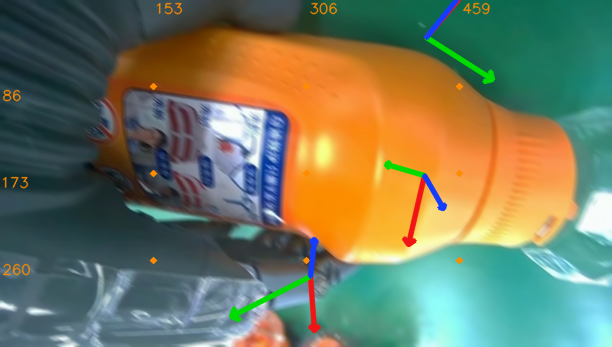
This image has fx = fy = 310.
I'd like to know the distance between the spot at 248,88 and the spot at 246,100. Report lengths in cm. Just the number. 0.6
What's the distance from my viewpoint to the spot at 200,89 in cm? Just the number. 14.4
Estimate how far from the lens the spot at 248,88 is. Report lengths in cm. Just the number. 14.3
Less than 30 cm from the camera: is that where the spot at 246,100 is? Yes.
